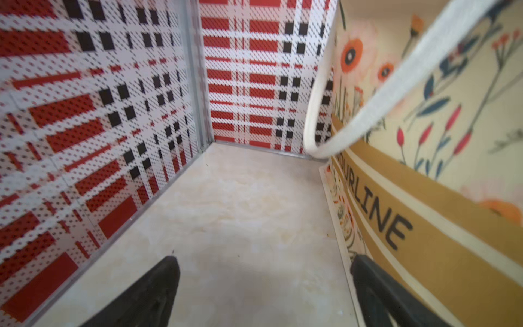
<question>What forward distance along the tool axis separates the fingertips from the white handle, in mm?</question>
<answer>52</answer>
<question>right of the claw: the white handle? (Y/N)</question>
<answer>Y.</answer>
